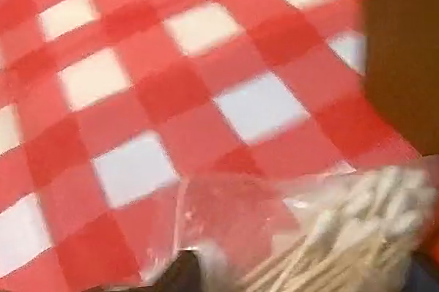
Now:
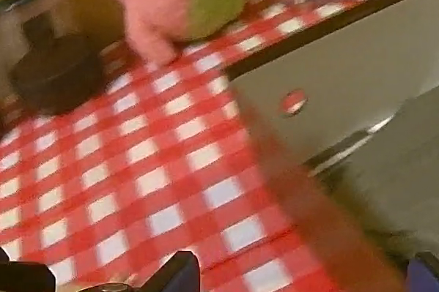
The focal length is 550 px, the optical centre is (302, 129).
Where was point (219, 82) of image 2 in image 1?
out of view
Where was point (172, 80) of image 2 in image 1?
out of view
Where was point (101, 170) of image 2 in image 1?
out of view
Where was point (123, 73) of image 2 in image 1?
out of view
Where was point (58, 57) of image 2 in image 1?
out of view
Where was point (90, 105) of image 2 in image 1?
out of view
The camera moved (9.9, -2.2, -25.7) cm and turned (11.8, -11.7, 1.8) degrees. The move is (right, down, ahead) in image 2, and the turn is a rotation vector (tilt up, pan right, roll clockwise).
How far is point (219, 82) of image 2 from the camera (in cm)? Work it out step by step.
Same point in image 1: out of view, so can't triangulate
Depth by eye ≈ 61.3 cm
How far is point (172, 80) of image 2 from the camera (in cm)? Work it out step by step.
Same point in image 1: out of view, so can't triangulate
Depth by eye ≈ 64.2 cm
